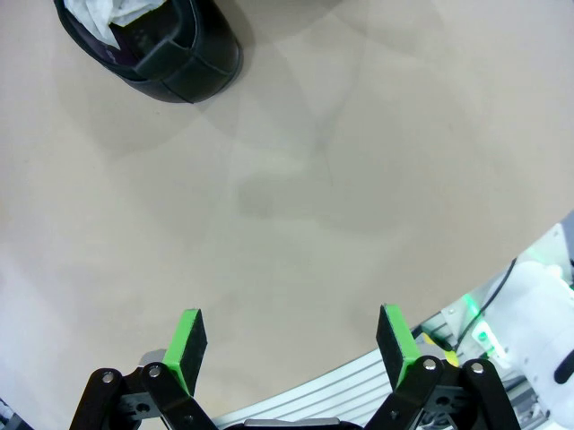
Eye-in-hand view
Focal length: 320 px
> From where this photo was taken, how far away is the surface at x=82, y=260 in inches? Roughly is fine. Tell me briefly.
Maybe 12 in.
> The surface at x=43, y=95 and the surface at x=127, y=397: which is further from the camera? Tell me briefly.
the surface at x=43, y=95
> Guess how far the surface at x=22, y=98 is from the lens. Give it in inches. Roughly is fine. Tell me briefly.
I'd estimate 9 in.
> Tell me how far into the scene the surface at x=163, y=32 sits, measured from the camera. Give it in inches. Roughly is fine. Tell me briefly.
About 5 in.
